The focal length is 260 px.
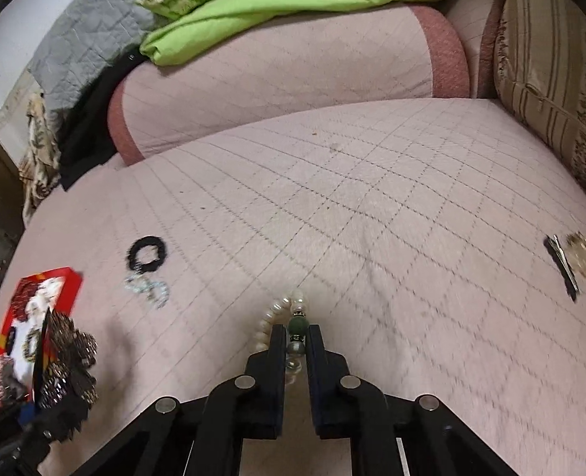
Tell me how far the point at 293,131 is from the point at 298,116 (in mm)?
58

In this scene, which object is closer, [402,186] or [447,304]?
[447,304]

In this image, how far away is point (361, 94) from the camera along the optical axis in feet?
1.321

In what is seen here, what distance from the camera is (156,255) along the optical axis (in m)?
0.257

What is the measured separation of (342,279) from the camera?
0.188m

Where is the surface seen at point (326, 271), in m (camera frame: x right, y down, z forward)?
(0.026, 0.025, 0.197)

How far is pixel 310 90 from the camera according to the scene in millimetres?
408

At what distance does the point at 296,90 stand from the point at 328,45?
0.104 meters

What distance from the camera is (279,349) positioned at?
0.317 ft

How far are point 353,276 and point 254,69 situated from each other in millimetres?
403

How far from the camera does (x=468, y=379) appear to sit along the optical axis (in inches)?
4.56

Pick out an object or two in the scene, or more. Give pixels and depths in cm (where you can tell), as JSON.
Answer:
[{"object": "black scrunchie", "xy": [148, 252], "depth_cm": 26.4}, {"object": "quilted pink cushion", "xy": [380, 227], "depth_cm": 20.9}, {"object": "pearl bracelet", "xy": [286, 311]}, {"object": "hair clip", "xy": [564, 265]}, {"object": "pale bead bracelet", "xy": [148, 288]}]

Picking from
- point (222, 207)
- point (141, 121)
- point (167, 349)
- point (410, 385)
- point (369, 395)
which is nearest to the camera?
point (369, 395)

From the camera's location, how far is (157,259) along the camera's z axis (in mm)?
249

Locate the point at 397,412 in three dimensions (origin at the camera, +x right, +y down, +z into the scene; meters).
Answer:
(0.034, 0.054, 0.063)

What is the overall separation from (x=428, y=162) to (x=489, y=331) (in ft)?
0.614

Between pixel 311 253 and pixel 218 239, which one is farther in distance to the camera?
pixel 218 239

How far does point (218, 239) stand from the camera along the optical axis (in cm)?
24.7
